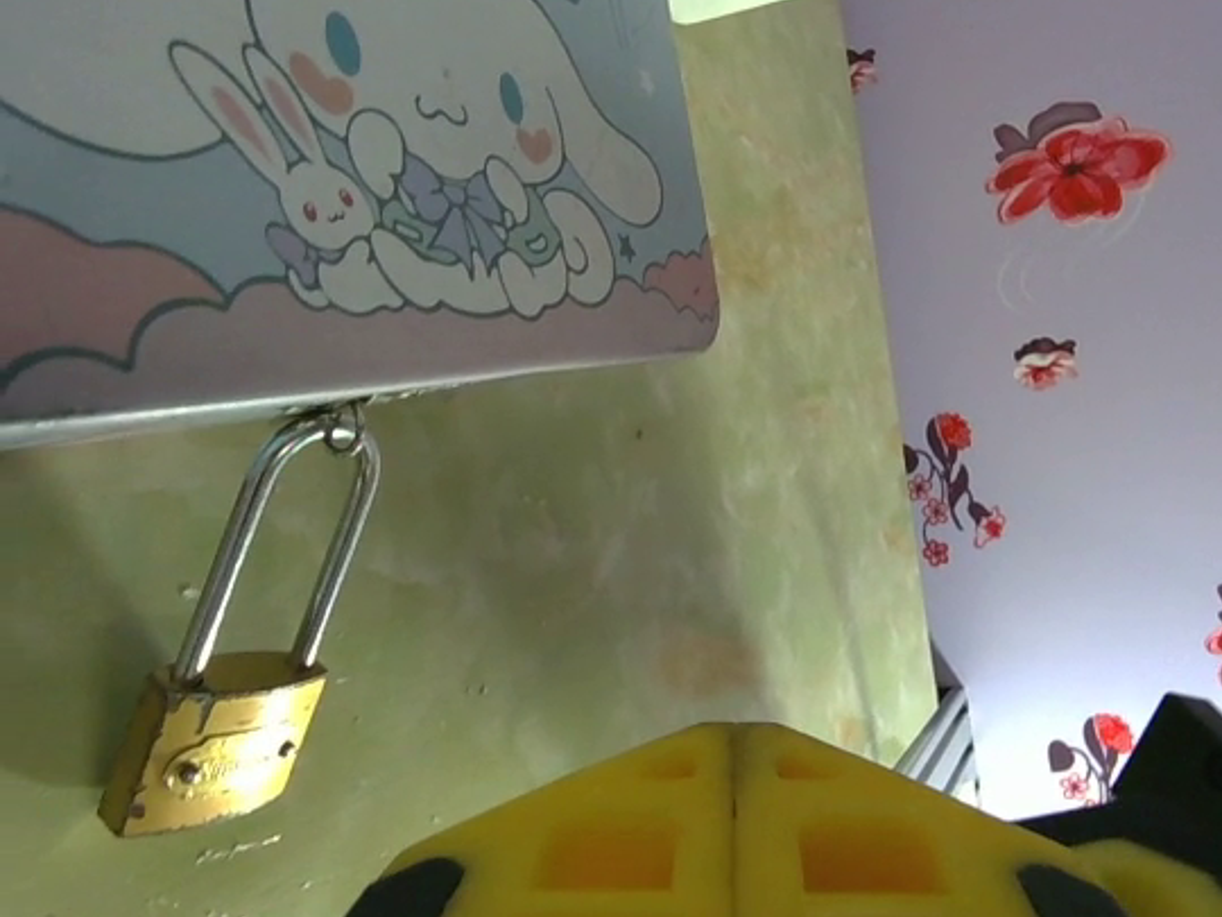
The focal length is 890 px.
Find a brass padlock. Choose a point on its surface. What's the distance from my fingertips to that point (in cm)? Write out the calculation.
Where the fingertips would meet: at (734, 714), depth ≈ 9.5 cm
Brass padlock: at (218, 730), depth ≈ 14.4 cm
Ahead = object depth - fingertip depth = 14.4 - 9.5 = 4.9 cm
Right of the fingertips ≈ -8.4 cm
Down from the fingertips ≈ 1.8 cm
Total distance = √(ahead² + right² + down²) = √(4.9² + (-8.4)² + 1.8²) = 9.9 cm
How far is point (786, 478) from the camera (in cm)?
42.4
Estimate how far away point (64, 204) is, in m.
0.08
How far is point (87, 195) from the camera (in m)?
0.09
